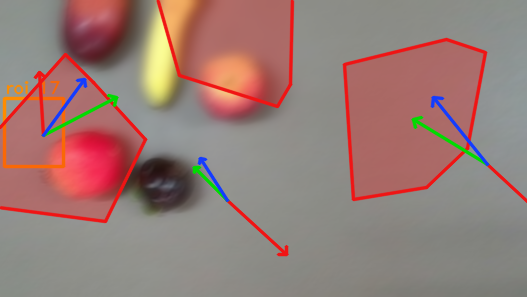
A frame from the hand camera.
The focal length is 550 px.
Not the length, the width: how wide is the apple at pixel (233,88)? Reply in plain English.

Best guess: 6.6 cm.

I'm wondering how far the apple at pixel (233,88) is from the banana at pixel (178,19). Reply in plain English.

My estimate is 10.4 cm.

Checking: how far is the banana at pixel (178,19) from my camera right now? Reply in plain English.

Looks like 58.7 cm.

